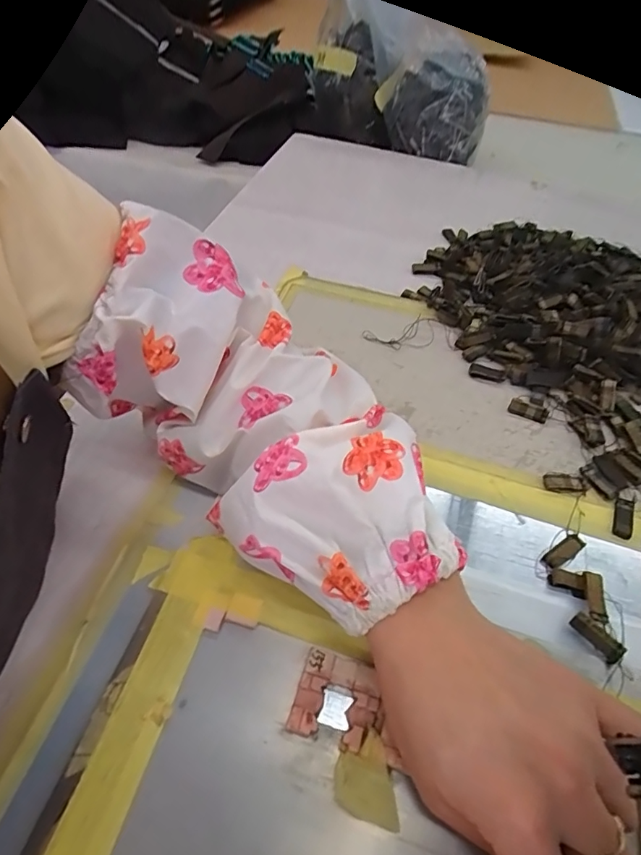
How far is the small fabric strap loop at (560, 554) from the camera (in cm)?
27.9
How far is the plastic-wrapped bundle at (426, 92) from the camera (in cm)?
62.4
